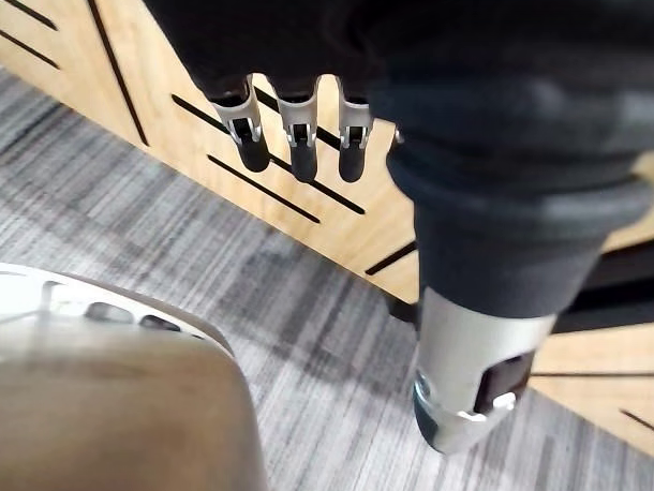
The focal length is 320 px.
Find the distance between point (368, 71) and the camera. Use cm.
Roughly 6.4 cm.
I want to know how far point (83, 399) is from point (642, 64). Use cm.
Roughly 17.5 cm.
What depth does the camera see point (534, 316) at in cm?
Roughly 6.2 cm.
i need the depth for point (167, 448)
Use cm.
Roughly 11.9 cm.
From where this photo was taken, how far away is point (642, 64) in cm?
Roughly 3.8 cm.
